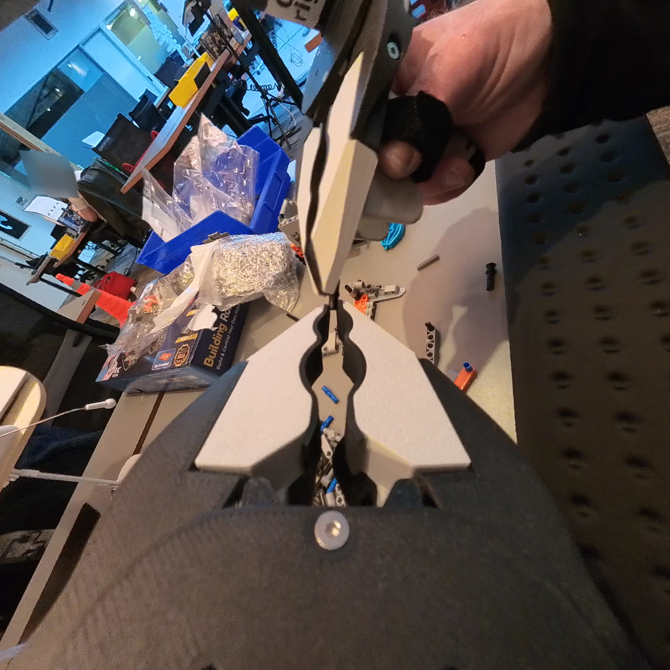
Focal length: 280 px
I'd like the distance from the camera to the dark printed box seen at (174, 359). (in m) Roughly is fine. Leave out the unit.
0.37
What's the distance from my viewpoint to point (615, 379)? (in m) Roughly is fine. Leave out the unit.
0.15
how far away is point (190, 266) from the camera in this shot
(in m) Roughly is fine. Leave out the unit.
0.40
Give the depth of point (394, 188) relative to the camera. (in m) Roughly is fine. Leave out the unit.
0.14
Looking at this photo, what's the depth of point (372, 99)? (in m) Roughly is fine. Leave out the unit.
0.11
